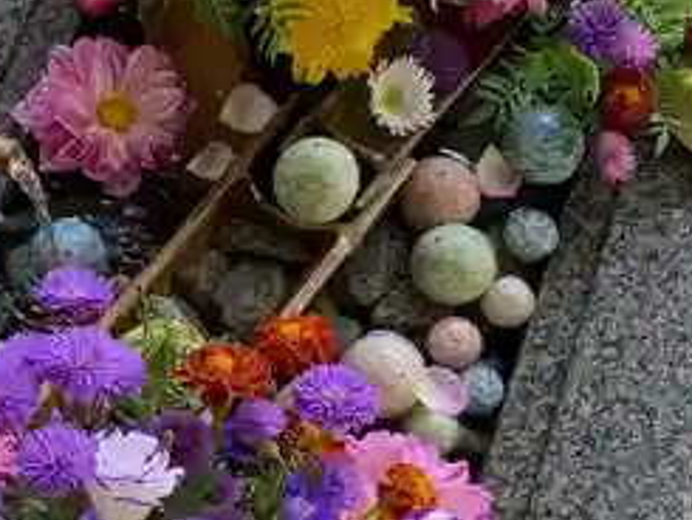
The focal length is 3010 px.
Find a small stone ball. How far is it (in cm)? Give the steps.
Position in the image: (314, 182)
Endpoints: (281, 207), (351, 154)
Span in pixels = sqrt((351 - 281)**2 + (207 - 154)**2) = 88 px
True span ~ 4.9 cm
Distance from the camera = focal length * true span / span in pixels = 3010 * 4.9 / 88 = 167.6 cm
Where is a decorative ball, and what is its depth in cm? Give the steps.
Position in the image: (57, 252)
Endpoints: (7, 267), (103, 238)
Span in pixels = sqrt((103 - 7)**2 + (267 - 238)**2) = 100 px
True span ~ 5.5 cm
Distance from the camera = focal length * true span / span in pixels = 3010 * 5.5 / 100 = 165.6 cm
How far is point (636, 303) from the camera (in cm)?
166.2
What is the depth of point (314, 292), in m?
1.646
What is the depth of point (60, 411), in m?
1.360
